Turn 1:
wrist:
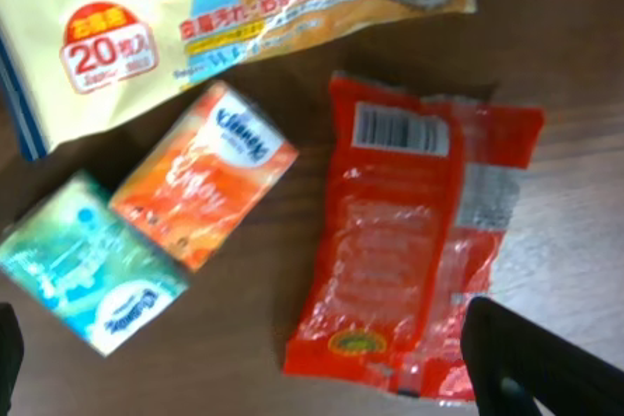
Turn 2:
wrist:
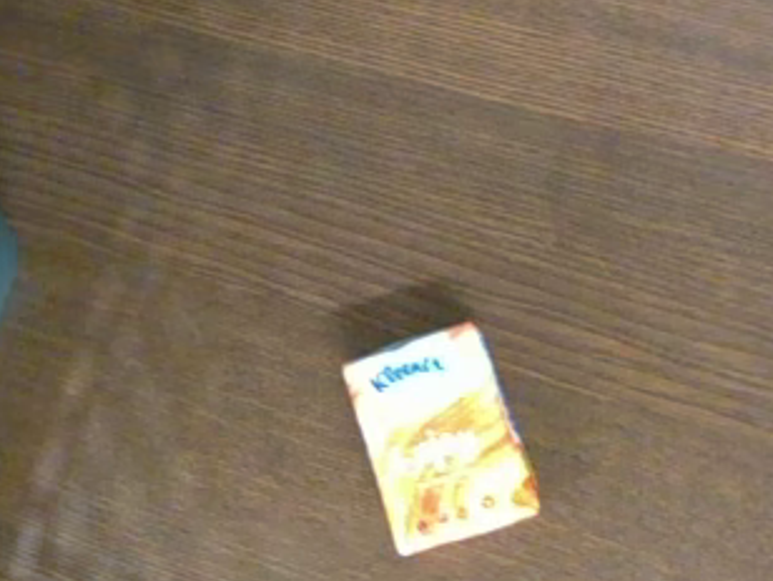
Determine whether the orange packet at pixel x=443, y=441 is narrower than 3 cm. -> No
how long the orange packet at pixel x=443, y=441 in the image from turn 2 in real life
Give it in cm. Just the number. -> 7.6
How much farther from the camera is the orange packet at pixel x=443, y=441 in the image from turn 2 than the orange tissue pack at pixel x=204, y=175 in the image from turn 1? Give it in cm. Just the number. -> 9.2
